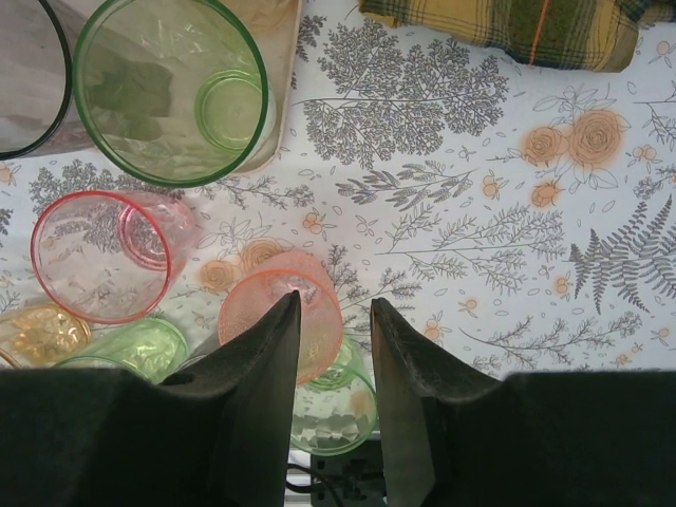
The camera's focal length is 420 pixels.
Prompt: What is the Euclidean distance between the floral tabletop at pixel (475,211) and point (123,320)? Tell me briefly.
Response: About 27.0 cm.

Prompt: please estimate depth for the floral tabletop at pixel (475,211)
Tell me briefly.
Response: Close to 33.6 cm.

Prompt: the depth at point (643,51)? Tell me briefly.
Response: Somewhere near 30.9 cm.

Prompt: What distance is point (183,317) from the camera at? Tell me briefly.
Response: About 35.5 cm from the camera.

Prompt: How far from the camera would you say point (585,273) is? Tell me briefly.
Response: Estimated at 35.1 cm.

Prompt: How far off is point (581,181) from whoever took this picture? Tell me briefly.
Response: Estimated at 33.2 cm.

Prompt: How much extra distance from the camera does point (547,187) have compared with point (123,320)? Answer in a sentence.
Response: Depth difference is 7.2 cm.

